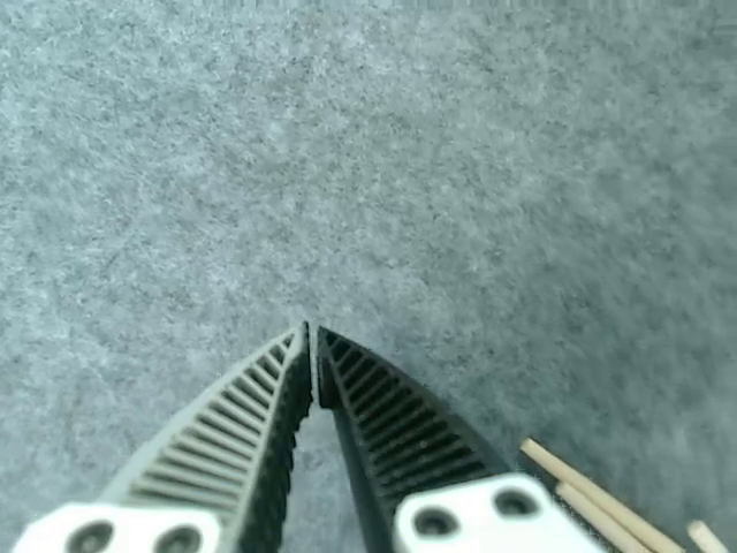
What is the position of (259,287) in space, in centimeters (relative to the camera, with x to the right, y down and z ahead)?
(-2.9, 0.4, 15.3)

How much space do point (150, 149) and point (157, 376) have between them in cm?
6.6

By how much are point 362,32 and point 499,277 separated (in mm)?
86

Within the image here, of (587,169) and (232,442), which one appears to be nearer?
(232,442)

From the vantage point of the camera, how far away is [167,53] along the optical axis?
6.15 inches

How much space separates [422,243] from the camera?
0.518 feet

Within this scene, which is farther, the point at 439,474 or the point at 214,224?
the point at 214,224

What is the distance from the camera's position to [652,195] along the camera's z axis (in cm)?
16.5

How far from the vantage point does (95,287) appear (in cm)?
15.0

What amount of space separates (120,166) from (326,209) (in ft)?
0.200

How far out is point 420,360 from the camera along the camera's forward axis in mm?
154

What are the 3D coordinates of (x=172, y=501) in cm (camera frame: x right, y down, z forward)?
(-2.8, 3.5, 8.0)

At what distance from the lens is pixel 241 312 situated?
15.1cm

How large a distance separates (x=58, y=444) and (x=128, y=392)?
0.076ft

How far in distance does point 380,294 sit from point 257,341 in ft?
0.126

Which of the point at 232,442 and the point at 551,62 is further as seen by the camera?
the point at 551,62

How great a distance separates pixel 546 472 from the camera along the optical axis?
0.498ft

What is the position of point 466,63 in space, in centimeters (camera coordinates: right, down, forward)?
(3.4, -6.5, 16.4)

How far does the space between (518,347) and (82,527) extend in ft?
0.400

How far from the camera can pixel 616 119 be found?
167 millimetres

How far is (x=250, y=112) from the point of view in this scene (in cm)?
15.7
